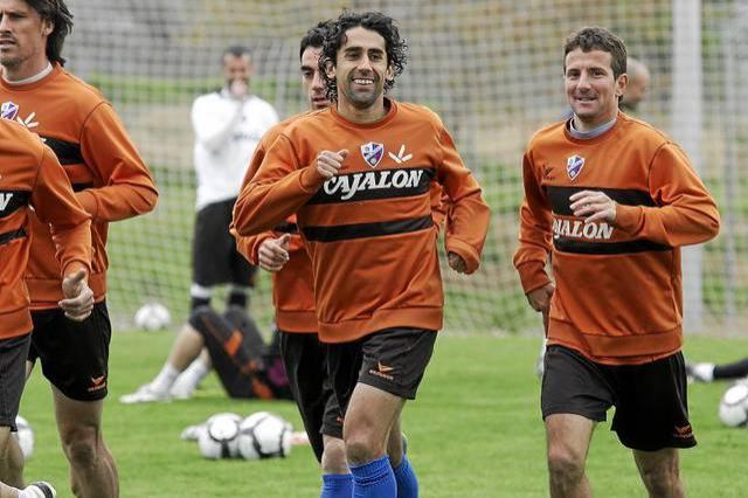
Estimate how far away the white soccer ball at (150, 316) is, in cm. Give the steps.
Opposite edges: (133, 317), (171, 317)
Actual size ≈ 36.9 cm
Apparent size = 171 - 133 = 38 px
Focal length ≈ 3410 px
Distance = focal length · actual size / apparent size = 3410 · 36.9 / 38 = 3311.3 cm
